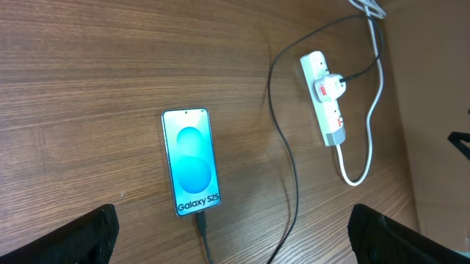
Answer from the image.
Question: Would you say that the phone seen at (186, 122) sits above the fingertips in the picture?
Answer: Yes.

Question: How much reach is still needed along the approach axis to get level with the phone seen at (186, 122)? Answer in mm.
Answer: 236 mm forward.

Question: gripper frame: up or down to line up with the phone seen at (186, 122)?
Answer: Move down.

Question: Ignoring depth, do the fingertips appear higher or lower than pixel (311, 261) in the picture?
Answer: The fingertips are higher in the picture.

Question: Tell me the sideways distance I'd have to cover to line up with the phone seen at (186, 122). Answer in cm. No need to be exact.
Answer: 7 cm to the left or so.

